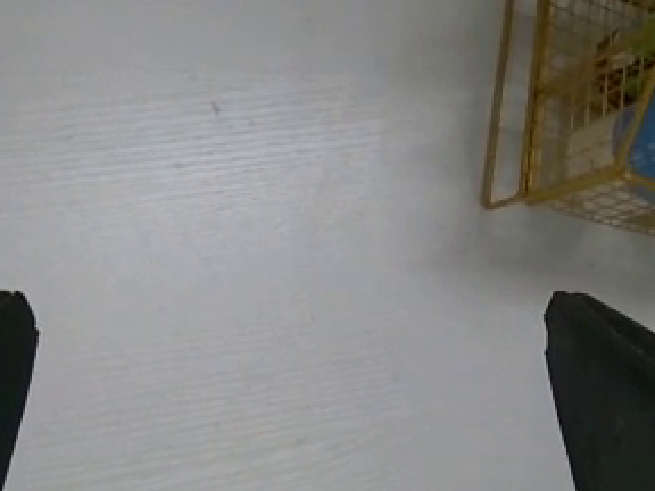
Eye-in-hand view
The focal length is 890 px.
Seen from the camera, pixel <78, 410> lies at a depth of 16.6in.
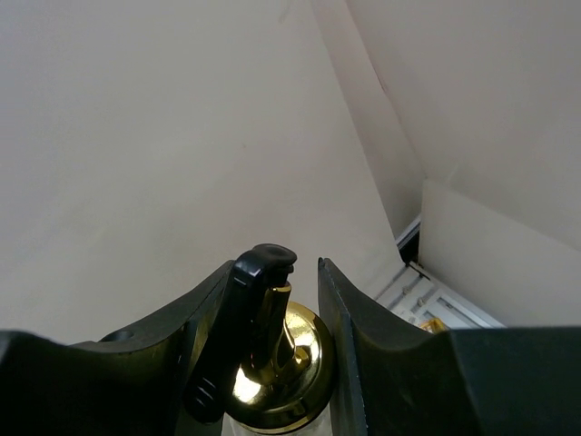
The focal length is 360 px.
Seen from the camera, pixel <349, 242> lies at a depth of 18.5in.
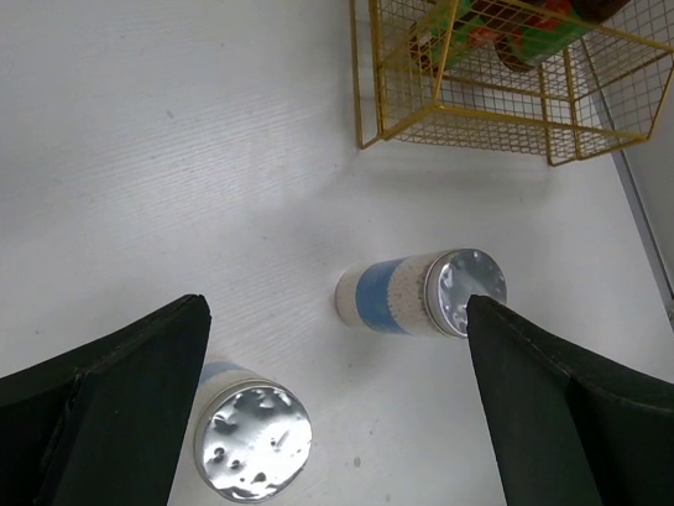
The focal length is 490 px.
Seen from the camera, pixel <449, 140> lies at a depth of 19.5in.
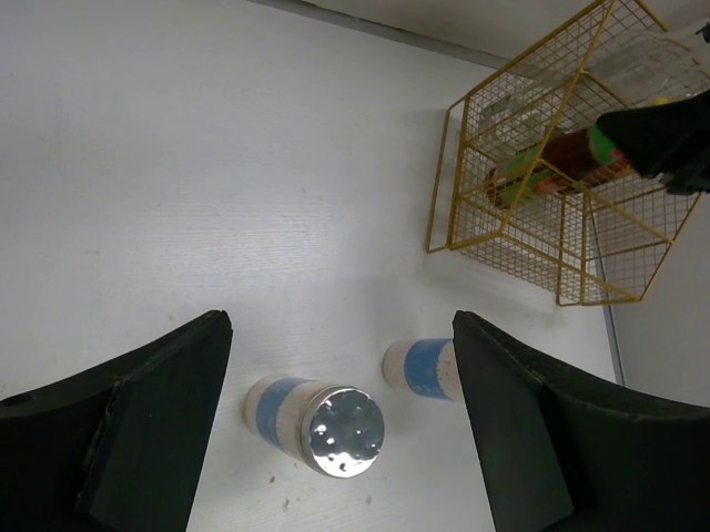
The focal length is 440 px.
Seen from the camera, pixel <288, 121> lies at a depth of 18.1in.
